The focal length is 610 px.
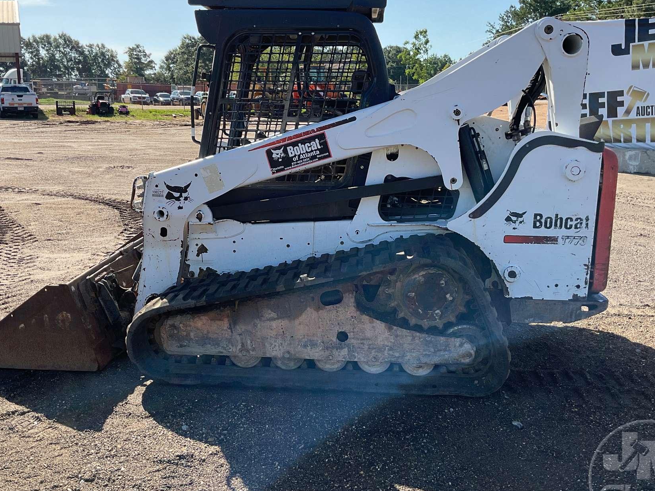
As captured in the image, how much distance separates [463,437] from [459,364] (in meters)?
0.52

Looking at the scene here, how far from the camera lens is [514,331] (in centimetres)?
527

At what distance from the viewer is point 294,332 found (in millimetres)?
4103

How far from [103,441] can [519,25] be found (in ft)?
211

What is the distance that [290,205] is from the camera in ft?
14.0

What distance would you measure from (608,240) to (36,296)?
159 inches

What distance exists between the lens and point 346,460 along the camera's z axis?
11.4ft

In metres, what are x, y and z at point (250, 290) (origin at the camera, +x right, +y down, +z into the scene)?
(-0.50, 0.29, 3.94)

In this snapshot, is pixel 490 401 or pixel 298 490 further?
pixel 490 401

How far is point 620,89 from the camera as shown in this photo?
14.6 m

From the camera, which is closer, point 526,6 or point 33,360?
point 33,360

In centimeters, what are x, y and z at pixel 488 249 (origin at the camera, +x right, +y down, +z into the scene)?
(111, 3, 421)

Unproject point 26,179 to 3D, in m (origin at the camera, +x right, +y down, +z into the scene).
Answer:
(-6.36, -1.39, 12.60)

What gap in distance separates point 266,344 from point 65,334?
1.52 metres

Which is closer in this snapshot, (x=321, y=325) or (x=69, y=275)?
(x=321, y=325)

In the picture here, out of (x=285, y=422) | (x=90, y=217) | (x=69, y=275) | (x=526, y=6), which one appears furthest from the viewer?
(x=526, y=6)

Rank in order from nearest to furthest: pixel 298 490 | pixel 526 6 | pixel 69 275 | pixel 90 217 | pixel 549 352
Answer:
pixel 298 490 < pixel 549 352 < pixel 69 275 < pixel 90 217 < pixel 526 6

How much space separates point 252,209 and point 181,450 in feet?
5.49

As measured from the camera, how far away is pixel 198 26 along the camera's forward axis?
14.0 ft

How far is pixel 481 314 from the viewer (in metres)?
4.00

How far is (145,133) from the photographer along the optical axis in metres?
25.2

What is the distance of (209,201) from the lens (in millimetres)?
4281

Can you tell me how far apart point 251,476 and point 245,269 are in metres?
1.54
